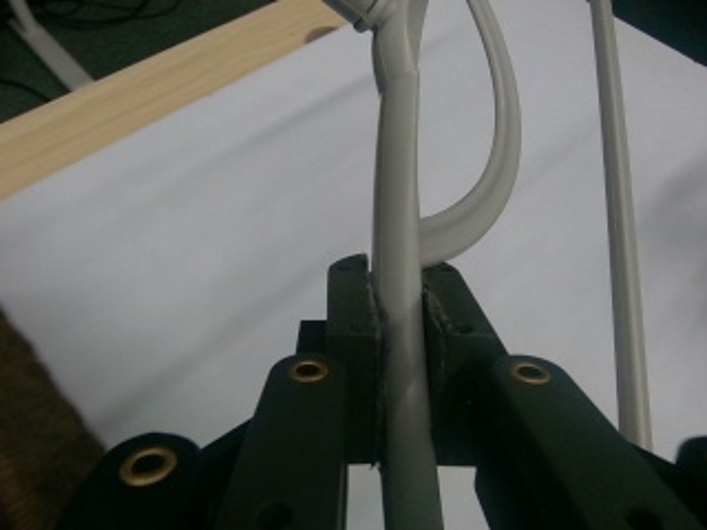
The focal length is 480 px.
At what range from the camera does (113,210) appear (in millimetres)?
336

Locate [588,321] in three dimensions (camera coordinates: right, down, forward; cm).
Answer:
(15.8, 3.8, 32.3)

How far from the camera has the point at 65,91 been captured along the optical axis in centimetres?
137.7

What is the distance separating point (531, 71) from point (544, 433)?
466 mm

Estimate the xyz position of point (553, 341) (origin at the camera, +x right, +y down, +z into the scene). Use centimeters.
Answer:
(13.0, 5.0, 31.3)

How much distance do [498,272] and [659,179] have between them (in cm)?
17.8

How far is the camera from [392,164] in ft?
0.34

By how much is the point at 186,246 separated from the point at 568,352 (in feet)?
0.86

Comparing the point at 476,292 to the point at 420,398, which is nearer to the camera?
the point at 420,398

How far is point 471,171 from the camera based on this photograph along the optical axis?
38.5cm

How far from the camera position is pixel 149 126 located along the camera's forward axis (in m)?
0.38

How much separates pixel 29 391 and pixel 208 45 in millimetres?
373

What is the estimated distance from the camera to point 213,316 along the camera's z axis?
303 mm

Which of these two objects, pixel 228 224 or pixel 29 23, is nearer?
pixel 228 224

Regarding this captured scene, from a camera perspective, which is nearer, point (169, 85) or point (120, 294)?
point (120, 294)

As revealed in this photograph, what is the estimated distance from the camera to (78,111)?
41.1cm

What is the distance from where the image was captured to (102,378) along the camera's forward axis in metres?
0.28

